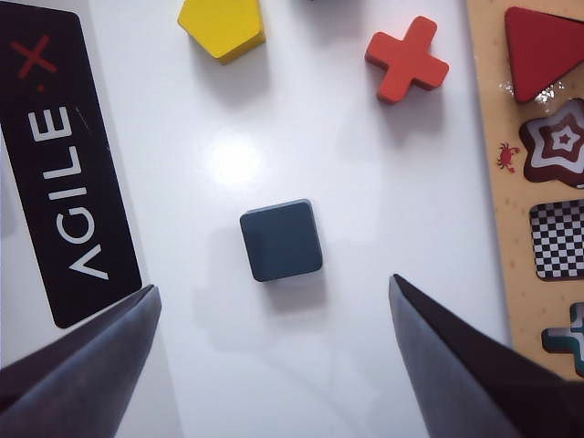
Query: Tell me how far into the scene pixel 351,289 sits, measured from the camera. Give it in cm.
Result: 21.4 cm
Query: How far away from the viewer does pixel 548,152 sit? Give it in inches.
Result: 7.2 in
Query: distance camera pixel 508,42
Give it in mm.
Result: 171 mm
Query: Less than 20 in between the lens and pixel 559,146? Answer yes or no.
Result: yes
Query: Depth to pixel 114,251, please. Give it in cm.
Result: 23.1 cm
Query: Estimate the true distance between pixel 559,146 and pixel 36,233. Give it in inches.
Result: 10.5 in
